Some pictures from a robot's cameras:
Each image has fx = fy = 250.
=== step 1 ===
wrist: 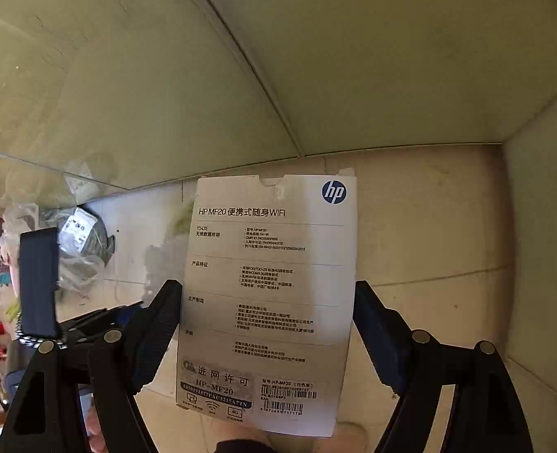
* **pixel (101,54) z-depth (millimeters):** 73
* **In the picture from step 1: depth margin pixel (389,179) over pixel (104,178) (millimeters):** 73
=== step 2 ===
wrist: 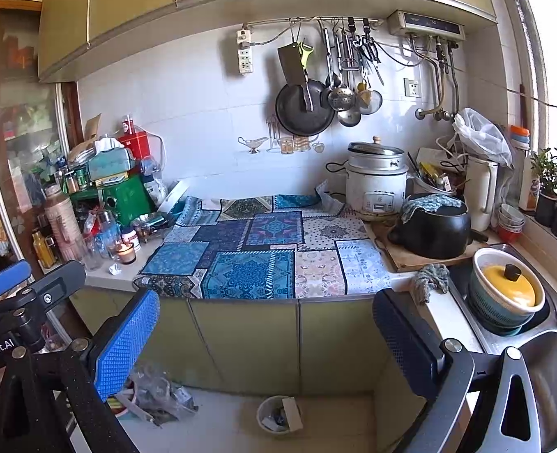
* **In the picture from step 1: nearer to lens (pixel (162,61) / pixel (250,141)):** pixel (162,61)
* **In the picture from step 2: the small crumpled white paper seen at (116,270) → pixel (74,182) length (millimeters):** 509
